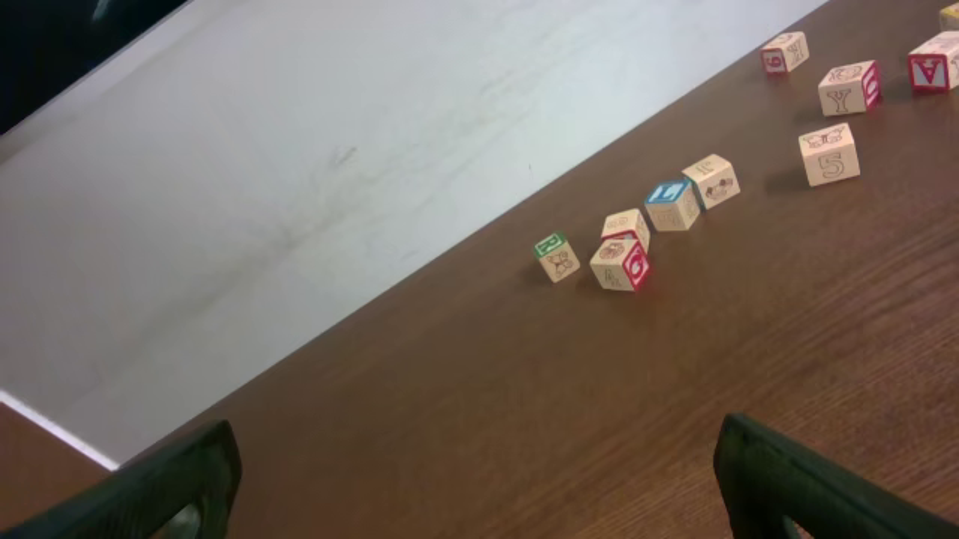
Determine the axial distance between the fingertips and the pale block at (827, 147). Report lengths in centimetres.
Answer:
27.3 cm.
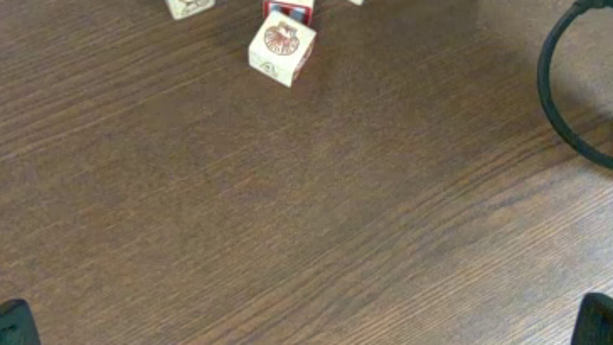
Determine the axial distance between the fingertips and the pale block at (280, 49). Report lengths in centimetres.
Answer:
24.0 cm.
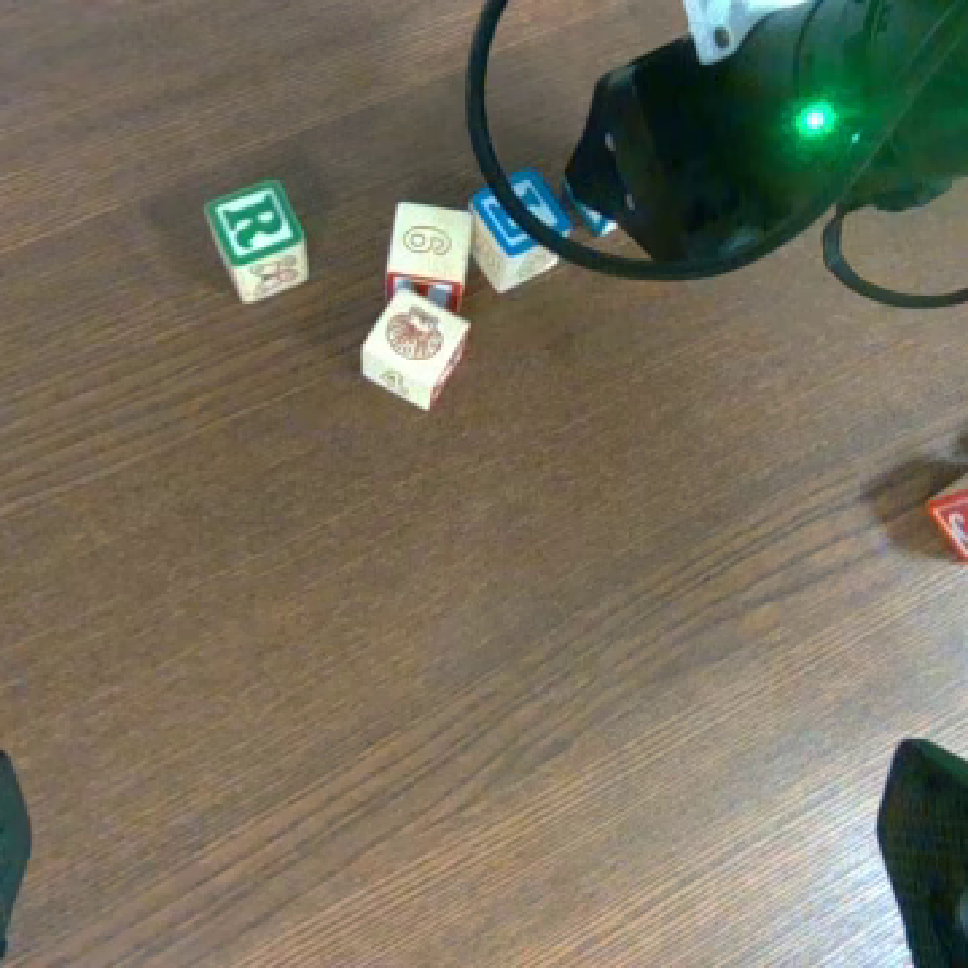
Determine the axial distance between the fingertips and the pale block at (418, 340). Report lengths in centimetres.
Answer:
24.3 cm.
